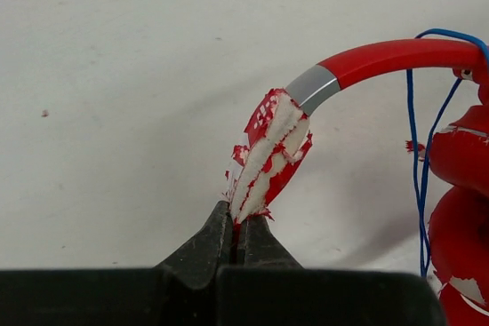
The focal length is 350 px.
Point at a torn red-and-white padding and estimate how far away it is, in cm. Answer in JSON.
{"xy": [274, 144], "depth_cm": 11.3}
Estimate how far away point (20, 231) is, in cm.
30.2
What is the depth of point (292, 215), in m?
0.292
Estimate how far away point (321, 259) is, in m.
0.288
